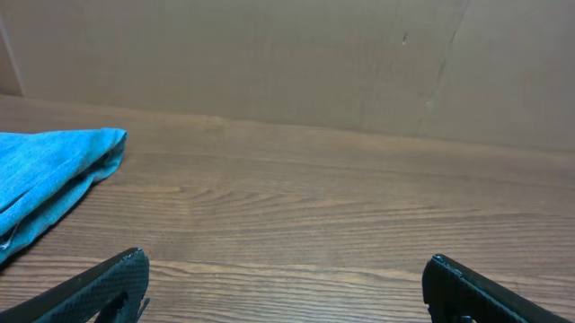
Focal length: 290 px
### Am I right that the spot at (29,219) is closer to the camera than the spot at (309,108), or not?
yes

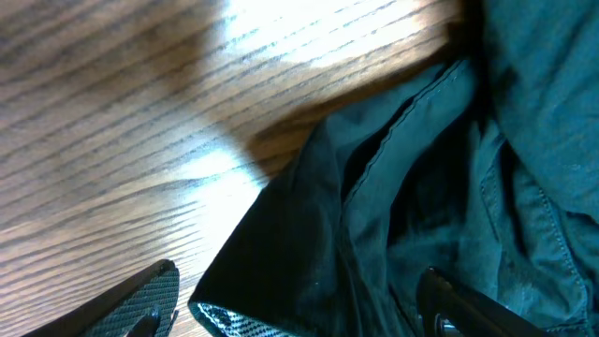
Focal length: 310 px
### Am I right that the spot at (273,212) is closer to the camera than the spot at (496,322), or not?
no

